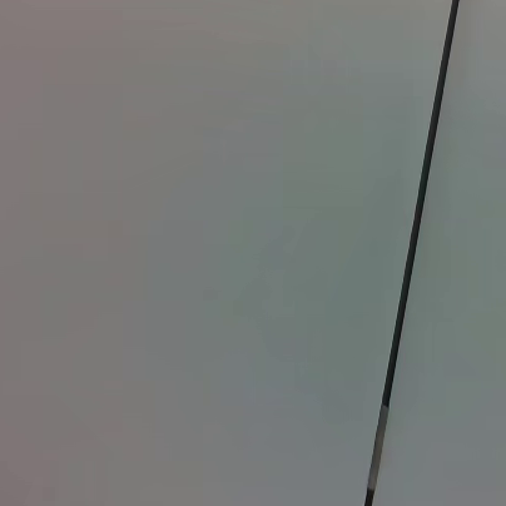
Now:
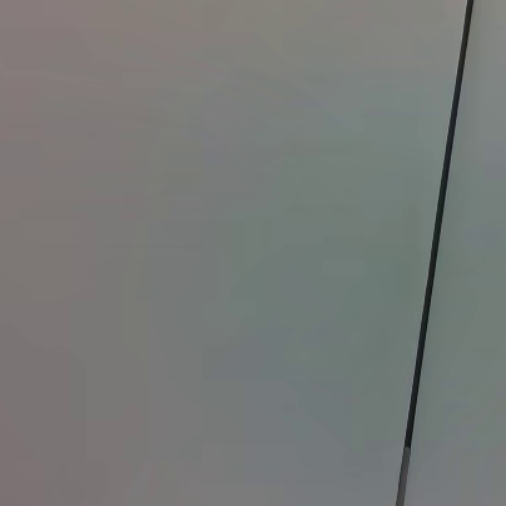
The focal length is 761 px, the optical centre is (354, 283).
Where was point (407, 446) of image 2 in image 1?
[385, 405]
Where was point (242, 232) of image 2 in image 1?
[202, 152]
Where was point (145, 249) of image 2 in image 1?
[89, 168]
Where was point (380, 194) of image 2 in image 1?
[363, 115]
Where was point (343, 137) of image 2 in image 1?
[323, 46]
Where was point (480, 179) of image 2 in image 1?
[478, 101]
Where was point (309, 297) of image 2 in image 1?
[279, 230]
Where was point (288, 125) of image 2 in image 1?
[259, 30]
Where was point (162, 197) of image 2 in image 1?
[109, 107]
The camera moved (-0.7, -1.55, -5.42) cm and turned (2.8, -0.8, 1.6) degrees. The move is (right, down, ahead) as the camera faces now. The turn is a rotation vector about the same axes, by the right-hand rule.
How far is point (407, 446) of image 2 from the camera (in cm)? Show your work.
Match in image 1: (385, 405)
Lens distortion: small
Without the rotation = (385, 405) rotated by (-2.8, 0.8, -1.6) degrees = (400, 442)
Parallax in x = 400 - 407 = -7 px, too small to triangulate
Estimated depth ≈ 45.1 cm
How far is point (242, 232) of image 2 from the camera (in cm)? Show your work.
Match in image 1: (202, 152)
Lens distortion: small
Without the rotation = (202, 152) rotated by (-2.8, 0.8, -1.6) degrees = (211, 194)
Parallax in y = 194 - 232 = -38 px
Pixels from centre = 194 - 283 = -89 px
Depth = (focal length * move down - pixels from centre * move ahead) / parallax = (761 * (-1.55) - (-89) * (-5.42)) / (-38) = (-1179.55 - 482.38) / (-38) = -1661.93 / (-38) = 43.7 cm
